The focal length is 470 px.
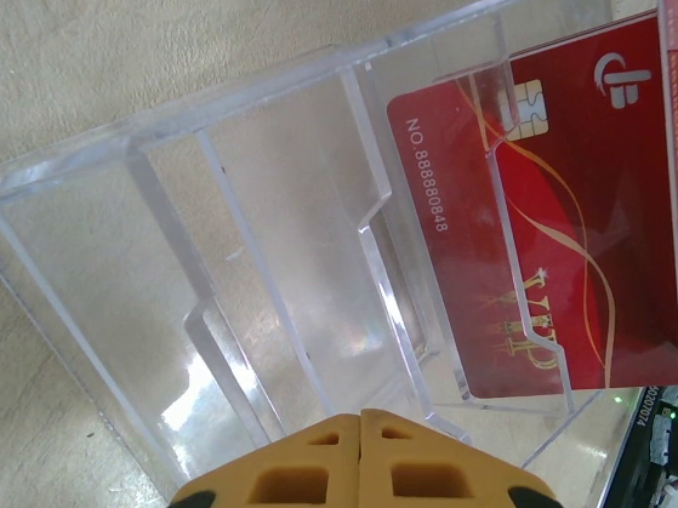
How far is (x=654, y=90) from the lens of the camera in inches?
3.24

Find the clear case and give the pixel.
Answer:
(274, 277)

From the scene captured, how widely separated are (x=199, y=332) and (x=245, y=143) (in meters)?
0.048

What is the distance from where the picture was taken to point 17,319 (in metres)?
0.091

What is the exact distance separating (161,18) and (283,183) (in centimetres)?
4.6

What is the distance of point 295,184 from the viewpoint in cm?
12.8

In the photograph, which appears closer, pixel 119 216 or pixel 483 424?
pixel 119 216

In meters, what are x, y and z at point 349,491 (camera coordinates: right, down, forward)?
(0.001, 0.032, 0.063)

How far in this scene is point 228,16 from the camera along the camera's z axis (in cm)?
11.2

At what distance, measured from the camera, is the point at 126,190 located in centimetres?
10.2

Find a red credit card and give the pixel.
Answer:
(540,215)

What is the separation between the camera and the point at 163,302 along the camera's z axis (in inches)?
4.28

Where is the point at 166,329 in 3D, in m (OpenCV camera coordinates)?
(-0.040, 0.017, 0.110)

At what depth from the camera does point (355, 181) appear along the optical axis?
0.142m

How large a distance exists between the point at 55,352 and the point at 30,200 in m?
0.030

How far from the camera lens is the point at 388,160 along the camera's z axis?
0.491ft

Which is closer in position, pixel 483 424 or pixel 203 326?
pixel 203 326

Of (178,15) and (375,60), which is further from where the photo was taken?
(375,60)

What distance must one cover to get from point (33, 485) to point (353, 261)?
0.306 feet
